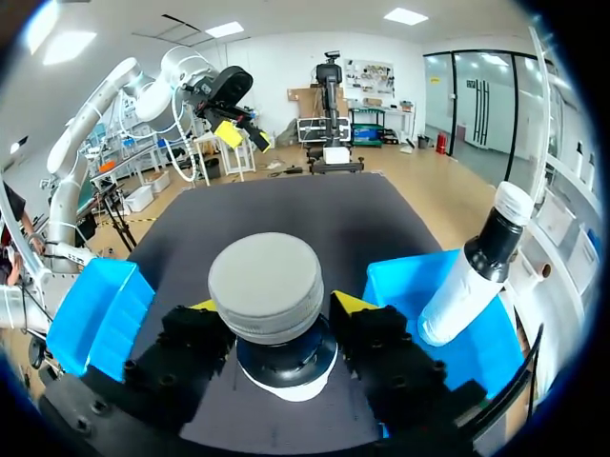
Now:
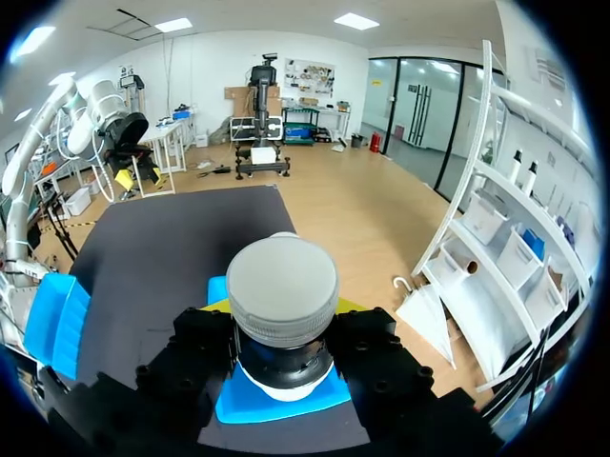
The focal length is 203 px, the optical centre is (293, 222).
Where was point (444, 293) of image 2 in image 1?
[517, 301]
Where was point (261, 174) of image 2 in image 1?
[335, 174]
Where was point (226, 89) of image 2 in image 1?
[289, 90]
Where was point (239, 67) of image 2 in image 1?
[300, 68]
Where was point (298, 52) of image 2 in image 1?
[356, 52]
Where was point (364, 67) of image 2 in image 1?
[420, 64]
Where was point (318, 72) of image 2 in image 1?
[378, 72]
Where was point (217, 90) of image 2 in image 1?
[280, 92]
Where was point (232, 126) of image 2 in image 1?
[299, 127]
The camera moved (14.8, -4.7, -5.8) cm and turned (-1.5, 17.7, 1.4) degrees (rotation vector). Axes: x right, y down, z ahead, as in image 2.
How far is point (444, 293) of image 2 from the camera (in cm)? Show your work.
Same point in image 1: (517, 301)
Lens distortion: too large to triangulate
Depth by eye ≈ 100.3 cm
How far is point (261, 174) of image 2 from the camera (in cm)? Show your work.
Same point in image 1: (335, 174)
Lens distortion: small
Corrected for the turn = (335, 174) rotated by (1.5, -17.7, -1.4) degrees = (270, 169)
Disparity in x = 270 − 261 = 9 px, too small to triangulate
Depth by eye ≈ 253.1 cm
